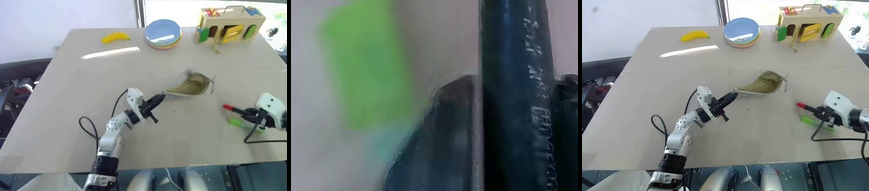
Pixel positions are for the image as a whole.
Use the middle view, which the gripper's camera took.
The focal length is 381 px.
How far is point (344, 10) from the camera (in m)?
0.116
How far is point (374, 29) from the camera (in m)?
0.115
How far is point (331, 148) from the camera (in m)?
0.105
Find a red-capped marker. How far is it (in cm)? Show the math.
Position in the image: (510, 14)
Endpoints: (482, 87), (553, 84)
Span in the image = √((553 − 482)² + (87 − 84)²) = 71 px
Real span ≈ 1.6 cm
Distance from the camera = focal length × real span ÷ span in the image = 381 × 1.6 ÷ 71 = 8.6 cm
